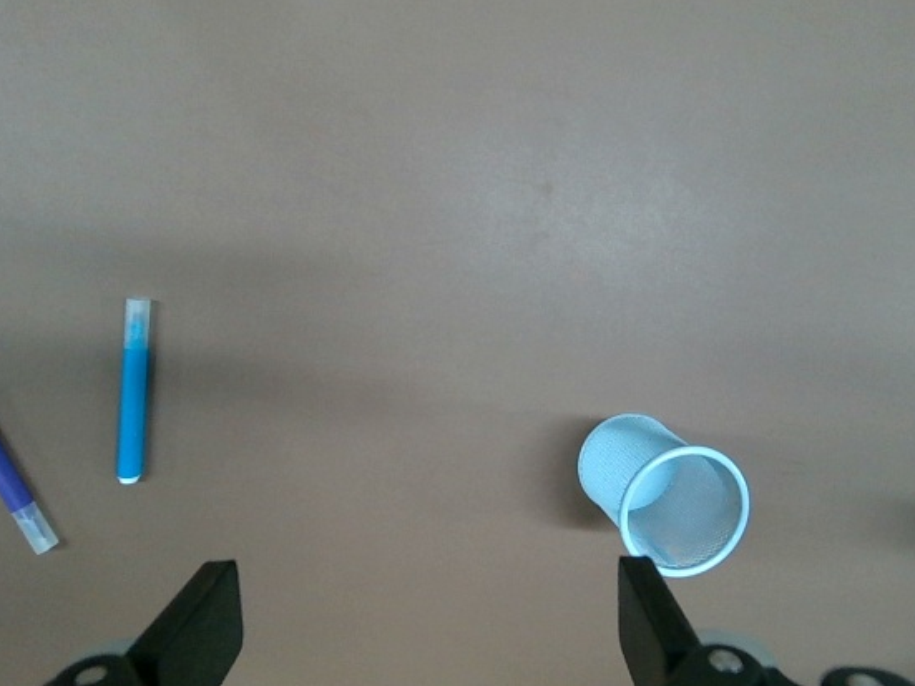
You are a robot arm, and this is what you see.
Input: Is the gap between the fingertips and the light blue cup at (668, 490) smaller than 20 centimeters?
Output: no
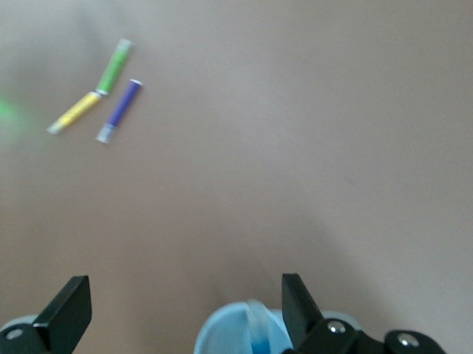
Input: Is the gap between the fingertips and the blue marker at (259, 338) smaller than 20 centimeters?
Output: yes
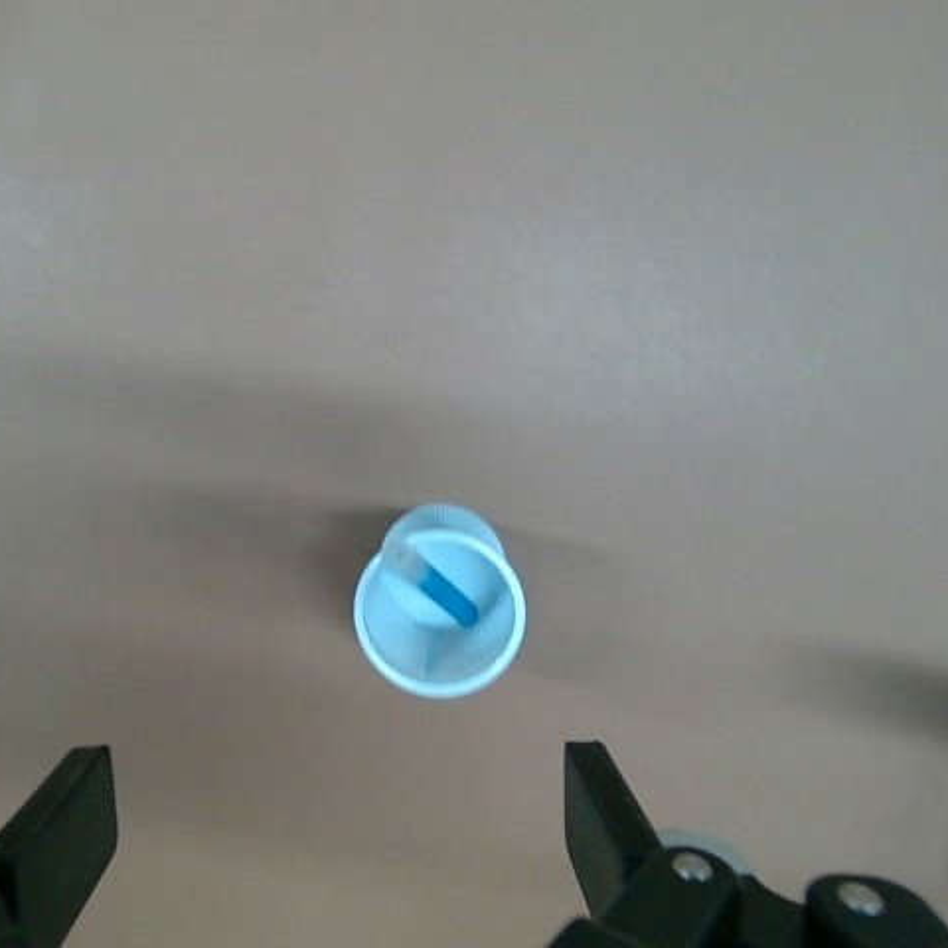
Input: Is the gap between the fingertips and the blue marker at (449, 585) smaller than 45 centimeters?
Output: yes
